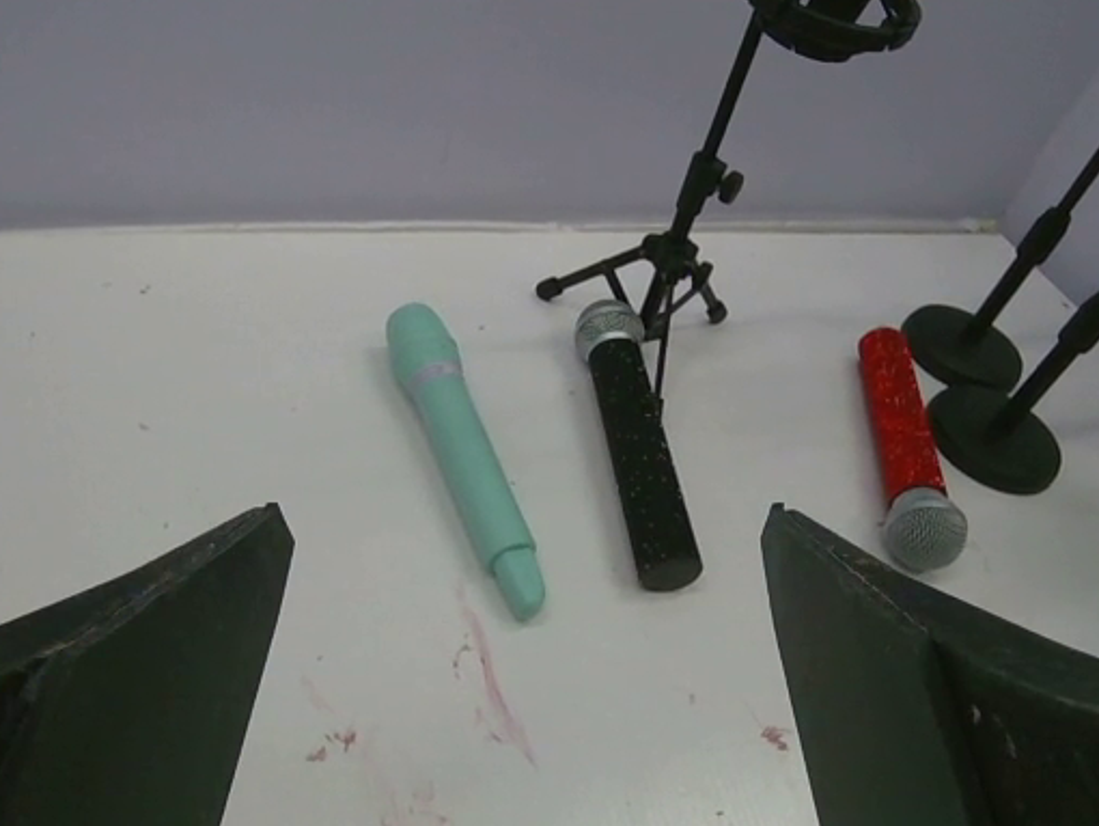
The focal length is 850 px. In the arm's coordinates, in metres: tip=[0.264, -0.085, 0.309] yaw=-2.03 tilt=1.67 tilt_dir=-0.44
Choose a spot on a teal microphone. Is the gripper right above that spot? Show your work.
Teal microphone: pixel (427, 363)
Going straight down, the gripper lands: below the picture
Gap right in the picture ≈ -0.030 m
Gap up in the picture ≈ 0.329 m
Picture right, in the arm's axes = (cos(yaw), sin(yaw)) = (cos(-2.03), sin(-2.03)) = (-0.443, -0.896)
Picture up, in the arm's axes = (-sin(yaw), cos(yaw)) = (0.896, -0.443)
Move = gap right × picture right + gap up × picture up = -0.030 × (-0.443, -0.896) + 0.329 × (0.896, -0.443) = (0.308, -0.119) m
Goal = tip + move = (0.264, -0.085) + (0.308, -0.119) = (0.572, -0.204) m
Length of the move = √(0.308² + (-0.119)²) = 0.330 m
Lined up (within 0.02 m)? 0.330 ≥ 0.02, so no
